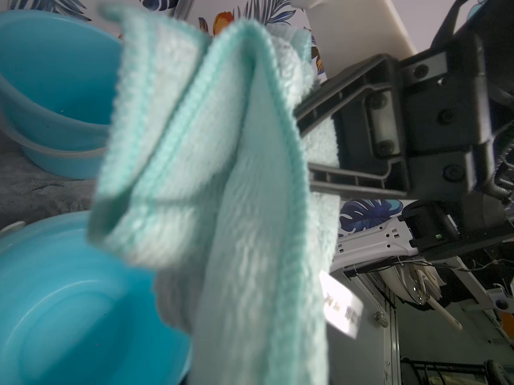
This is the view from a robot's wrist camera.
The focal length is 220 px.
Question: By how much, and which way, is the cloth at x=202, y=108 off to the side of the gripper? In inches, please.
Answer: 0.6 in to the left.

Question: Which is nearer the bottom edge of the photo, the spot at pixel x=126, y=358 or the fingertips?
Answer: The spot at pixel x=126, y=358.

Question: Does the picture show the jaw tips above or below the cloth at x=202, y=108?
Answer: Below.

